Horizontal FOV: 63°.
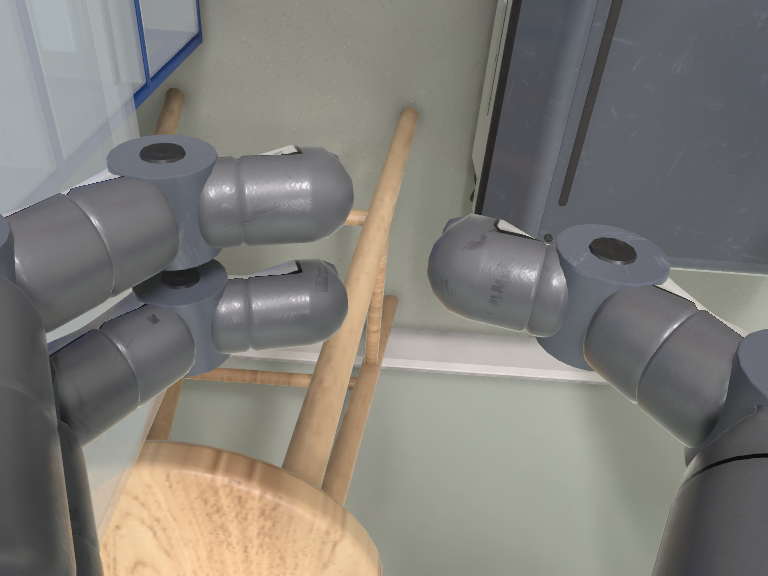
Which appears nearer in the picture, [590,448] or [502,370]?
[590,448]

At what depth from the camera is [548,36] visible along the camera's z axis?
0.644 metres

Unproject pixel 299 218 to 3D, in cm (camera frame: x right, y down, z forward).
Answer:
(-1.3, -1.1, 9.9)

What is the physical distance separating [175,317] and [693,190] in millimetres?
728

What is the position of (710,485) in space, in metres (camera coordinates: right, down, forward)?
(0.036, 0.022, 0.069)

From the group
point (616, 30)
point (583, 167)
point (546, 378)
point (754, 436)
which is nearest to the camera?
point (754, 436)

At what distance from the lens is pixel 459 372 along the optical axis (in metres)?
1.101

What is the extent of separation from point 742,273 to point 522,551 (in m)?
0.472

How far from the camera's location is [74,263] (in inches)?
3.12

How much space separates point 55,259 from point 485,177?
746mm

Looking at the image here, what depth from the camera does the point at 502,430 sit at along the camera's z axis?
1006 mm

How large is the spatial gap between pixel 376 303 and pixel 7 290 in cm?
79.1

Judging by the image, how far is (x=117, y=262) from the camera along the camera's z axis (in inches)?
3.33

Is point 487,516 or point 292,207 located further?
point 487,516

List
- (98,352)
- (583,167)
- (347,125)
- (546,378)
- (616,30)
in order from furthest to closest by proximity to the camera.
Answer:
(546,378) > (347,125) > (583,167) > (616,30) > (98,352)

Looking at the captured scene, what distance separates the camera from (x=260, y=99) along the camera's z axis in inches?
36.41

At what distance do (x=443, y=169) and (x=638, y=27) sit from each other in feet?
1.346

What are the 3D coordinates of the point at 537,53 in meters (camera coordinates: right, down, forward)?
(0.162, -0.248, 0.662)

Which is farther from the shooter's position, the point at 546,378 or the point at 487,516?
the point at 546,378

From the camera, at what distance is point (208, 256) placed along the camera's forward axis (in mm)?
101

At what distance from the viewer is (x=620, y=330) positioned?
0.093m

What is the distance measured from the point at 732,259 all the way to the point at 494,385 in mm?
450

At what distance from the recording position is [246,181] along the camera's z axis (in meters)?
0.095
